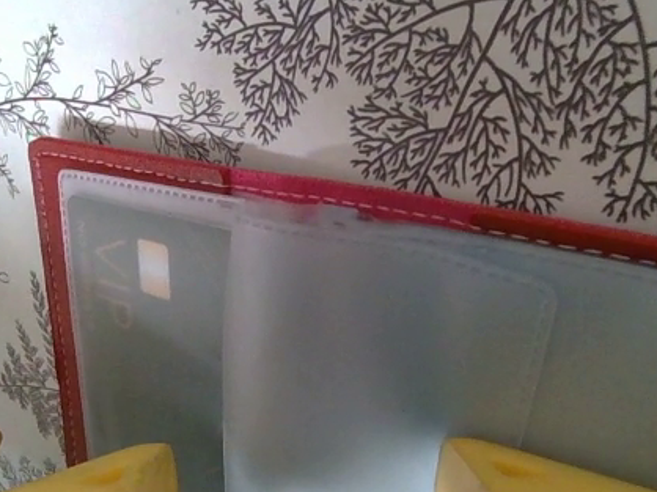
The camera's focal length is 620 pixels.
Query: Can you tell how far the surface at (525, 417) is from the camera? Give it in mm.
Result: approx. 86 mm
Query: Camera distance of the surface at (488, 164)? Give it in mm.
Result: approx. 84 mm
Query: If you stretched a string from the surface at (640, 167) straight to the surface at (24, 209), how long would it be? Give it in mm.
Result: approx. 140 mm
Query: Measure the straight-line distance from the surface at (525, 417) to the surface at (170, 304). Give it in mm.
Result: approx. 67 mm
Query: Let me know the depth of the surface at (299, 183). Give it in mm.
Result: approx. 99 mm
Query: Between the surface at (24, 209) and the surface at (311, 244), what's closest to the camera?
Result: the surface at (311, 244)
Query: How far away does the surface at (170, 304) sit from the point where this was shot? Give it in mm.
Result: approx. 117 mm
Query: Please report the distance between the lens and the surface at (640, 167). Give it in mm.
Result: approx. 74 mm
